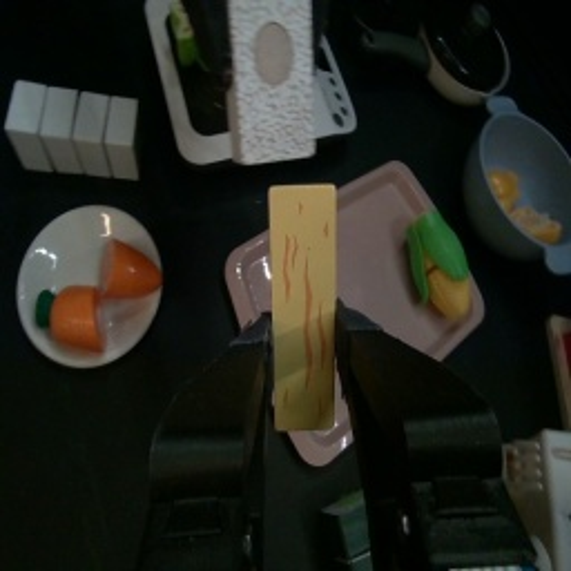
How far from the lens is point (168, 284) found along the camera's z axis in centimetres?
30.6

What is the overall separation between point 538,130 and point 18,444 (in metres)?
0.556

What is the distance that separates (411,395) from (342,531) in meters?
0.186

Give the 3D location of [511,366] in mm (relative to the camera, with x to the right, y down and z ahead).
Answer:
(233, 65, 360)

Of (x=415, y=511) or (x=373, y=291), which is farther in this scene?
(x=373, y=291)

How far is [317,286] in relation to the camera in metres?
0.127

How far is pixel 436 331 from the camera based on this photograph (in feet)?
1.153

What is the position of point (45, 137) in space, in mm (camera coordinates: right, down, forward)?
(-196, -89, 282)

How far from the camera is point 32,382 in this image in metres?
0.257

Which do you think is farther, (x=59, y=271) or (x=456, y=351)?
(x=456, y=351)

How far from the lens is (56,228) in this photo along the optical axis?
0.287 metres

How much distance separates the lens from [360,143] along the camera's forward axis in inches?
16.41

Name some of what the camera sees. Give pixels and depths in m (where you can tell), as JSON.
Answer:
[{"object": "yellow wooden slab", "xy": [302, 302], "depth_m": 0.128}, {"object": "pink tray", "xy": [369, 248], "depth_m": 0.367}, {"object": "blue bowl", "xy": [558, 146]}, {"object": "egg block", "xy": [273, 88], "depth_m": 0.167}, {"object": "carrot", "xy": [94, 302], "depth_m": 0.262}, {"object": "dark pan", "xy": [458, 47], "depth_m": 0.446}]

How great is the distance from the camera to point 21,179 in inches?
12.13

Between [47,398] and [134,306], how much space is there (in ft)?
0.254

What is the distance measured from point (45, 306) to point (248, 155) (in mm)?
193

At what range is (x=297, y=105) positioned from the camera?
0.172 meters

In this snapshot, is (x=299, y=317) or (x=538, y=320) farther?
(x=538, y=320)
